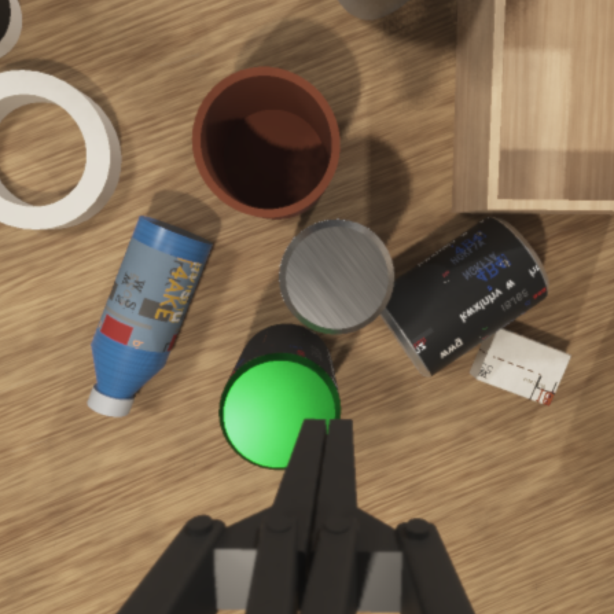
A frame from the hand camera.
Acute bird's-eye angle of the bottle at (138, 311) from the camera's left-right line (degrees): 68
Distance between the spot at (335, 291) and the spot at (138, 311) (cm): 14.8
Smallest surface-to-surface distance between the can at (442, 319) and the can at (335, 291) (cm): 0.5
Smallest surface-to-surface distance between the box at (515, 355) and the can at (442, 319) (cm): 0.9
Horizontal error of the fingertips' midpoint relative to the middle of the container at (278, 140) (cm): 11.3
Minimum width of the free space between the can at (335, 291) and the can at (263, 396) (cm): 1.9
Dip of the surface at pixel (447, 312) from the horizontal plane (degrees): 8
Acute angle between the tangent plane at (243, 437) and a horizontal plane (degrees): 0
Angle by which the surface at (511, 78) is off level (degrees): 0
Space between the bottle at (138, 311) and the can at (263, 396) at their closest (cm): 4.8
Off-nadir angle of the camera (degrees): 8
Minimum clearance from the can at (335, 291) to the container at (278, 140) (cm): 1.1
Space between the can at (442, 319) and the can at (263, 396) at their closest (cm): 4.8
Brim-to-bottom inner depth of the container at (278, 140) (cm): 8.8
